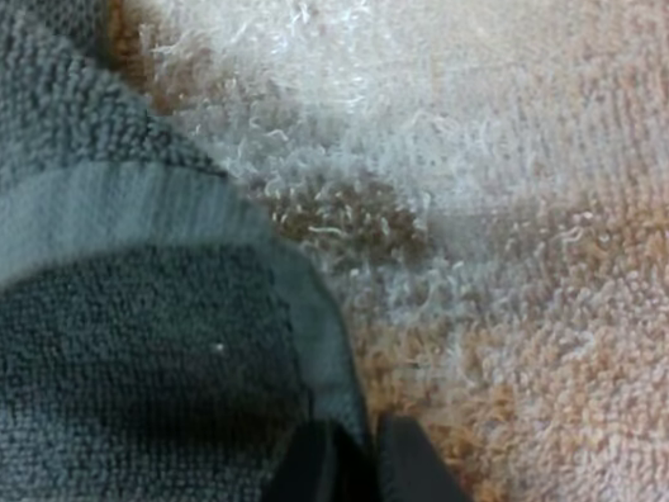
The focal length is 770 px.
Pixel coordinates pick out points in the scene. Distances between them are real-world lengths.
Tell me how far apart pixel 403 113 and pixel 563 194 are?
3.5cm

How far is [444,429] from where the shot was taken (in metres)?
0.160

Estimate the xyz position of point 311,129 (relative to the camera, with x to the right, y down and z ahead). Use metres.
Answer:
(-0.005, -0.025, 0.160)

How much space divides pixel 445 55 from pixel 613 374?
0.071 meters

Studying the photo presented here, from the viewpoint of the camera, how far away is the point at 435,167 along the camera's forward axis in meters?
0.156

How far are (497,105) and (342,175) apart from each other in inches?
1.31

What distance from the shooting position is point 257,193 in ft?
0.536

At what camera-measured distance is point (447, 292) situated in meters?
0.158

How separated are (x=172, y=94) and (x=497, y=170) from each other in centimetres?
7.0

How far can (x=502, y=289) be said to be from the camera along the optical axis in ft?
0.511

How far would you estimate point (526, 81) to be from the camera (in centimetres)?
15.1

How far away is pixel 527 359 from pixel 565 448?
0.064 feet

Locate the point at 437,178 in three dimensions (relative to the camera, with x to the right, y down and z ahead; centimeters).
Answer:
(2.1, -1.5, 15.6)

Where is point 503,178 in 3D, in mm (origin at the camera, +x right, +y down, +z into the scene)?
(33, -14, 153)

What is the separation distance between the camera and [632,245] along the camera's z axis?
0.493 feet

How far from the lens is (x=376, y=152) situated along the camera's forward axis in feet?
0.518

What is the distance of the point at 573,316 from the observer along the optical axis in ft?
0.504

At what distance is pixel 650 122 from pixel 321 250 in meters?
0.068
